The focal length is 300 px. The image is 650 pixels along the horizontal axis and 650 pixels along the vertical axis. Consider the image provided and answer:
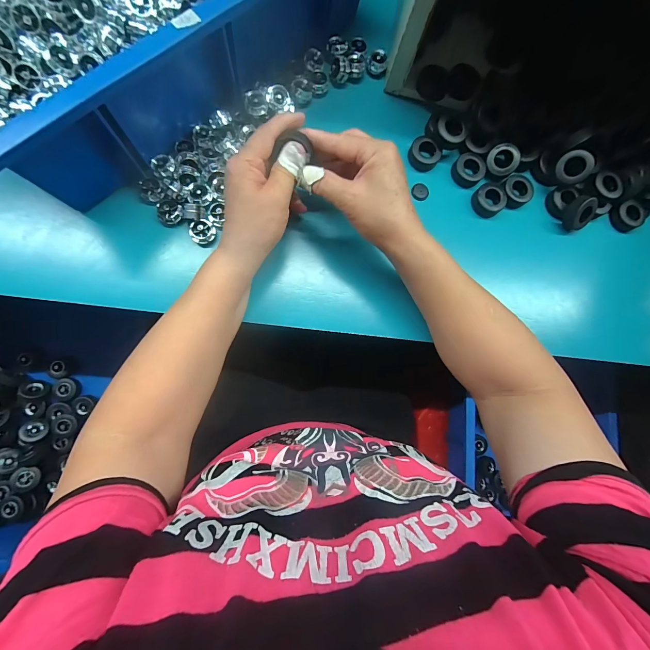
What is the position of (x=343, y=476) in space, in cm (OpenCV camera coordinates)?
(1.7, 13.5, 26.9)

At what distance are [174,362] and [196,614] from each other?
0.167 m

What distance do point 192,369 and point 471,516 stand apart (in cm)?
24.5

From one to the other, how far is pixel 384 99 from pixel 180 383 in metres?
0.411

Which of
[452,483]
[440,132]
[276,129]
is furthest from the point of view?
[440,132]

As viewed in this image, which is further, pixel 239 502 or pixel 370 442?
pixel 370 442

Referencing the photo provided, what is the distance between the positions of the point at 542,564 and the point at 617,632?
33mm

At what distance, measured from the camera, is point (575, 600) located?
152 mm

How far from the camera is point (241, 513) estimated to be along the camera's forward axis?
210mm

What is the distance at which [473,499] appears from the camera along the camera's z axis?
22.1 centimetres

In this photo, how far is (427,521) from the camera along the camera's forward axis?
20.3 cm

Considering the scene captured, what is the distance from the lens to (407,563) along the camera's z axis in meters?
0.178

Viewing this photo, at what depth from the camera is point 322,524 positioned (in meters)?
0.209

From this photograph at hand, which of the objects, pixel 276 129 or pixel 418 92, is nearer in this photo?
pixel 276 129

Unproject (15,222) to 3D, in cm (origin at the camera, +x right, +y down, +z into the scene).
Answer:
(-31.6, -10.5, 30.8)

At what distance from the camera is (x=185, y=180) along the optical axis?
1.038ft

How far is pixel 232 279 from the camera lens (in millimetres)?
271

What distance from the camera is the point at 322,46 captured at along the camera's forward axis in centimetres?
37.4

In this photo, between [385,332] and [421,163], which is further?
[421,163]

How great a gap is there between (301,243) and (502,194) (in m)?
0.254

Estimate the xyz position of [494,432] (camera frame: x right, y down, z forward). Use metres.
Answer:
(0.161, 0.102, 0.287)

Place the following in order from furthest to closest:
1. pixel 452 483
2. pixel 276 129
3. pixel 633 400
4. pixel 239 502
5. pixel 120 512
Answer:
pixel 633 400, pixel 276 129, pixel 452 483, pixel 239 502, pixel 120 512

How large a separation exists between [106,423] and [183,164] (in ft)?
0.847
